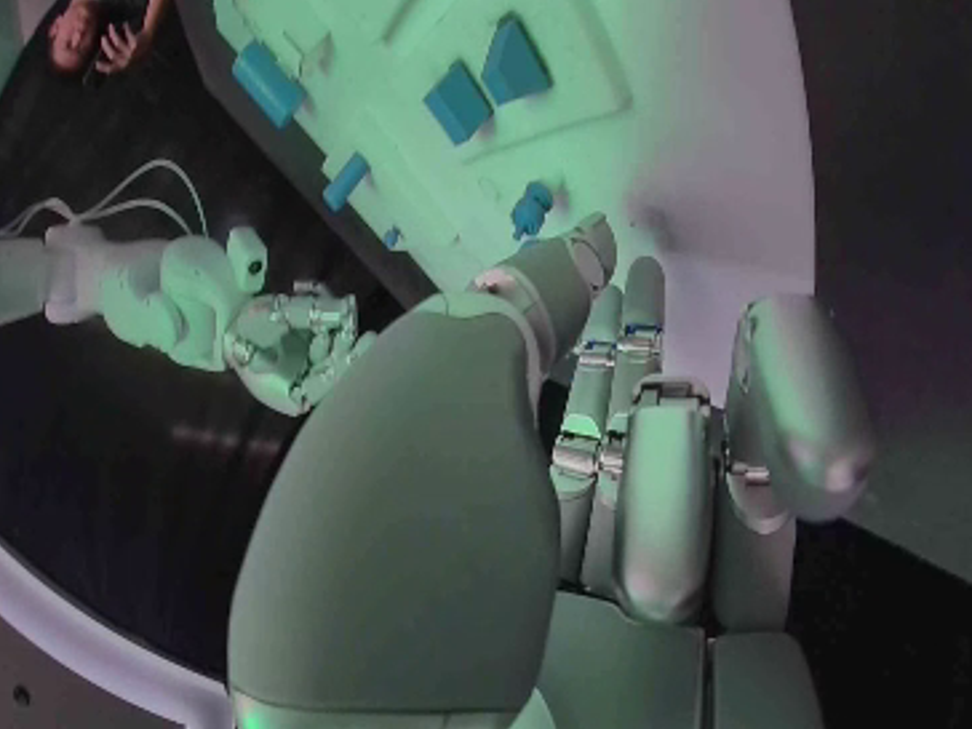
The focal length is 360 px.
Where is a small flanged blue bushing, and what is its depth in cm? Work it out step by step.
Pixel: (457, 102)
Endpoints: (443, 81), (475, 130)
Size in the image = √((475 - 443)² + (130 - 81)²) = 59 px
Actual size ≈ 2.0 cm
Depth = focal length × actual size / size in the image = 360 × 2.0 / 59 = 12.2 cm
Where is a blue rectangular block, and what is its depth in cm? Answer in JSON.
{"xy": [257, 70], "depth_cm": 20.0}
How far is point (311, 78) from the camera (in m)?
0.214
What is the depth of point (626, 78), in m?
0.093
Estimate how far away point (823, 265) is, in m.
0.089
